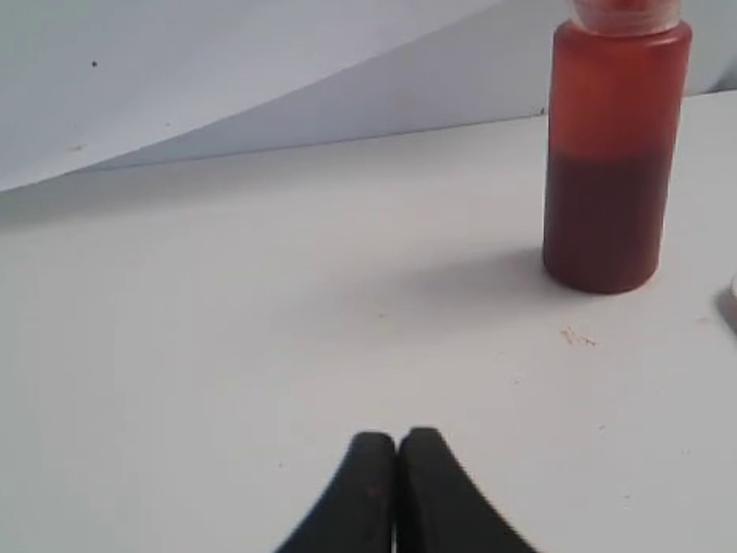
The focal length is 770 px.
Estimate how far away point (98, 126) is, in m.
0.600
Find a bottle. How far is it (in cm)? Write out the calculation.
Position in the image: (612, 157)
Endpoints: (549, 121), (674, 136)
Span in pixels = sqrt((674 - 549)^2 + (136 - 121)^2) = 126 px
Physical span ≈ 6.7 cm
Depth = focal length * physical span / span in pixels = 770 * 6.7 / 126 = 40.9 cm
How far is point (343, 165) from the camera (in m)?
0.639
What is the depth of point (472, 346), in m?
0.427
